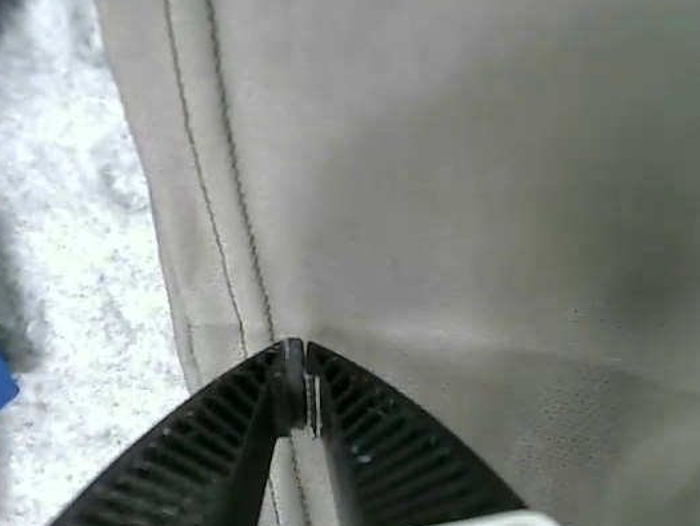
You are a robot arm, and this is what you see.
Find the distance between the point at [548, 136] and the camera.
about 12.1 centimetres
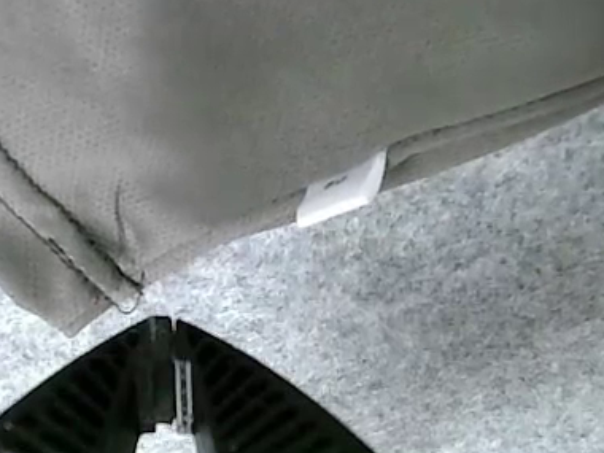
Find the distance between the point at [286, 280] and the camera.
about 17.0 centimetres
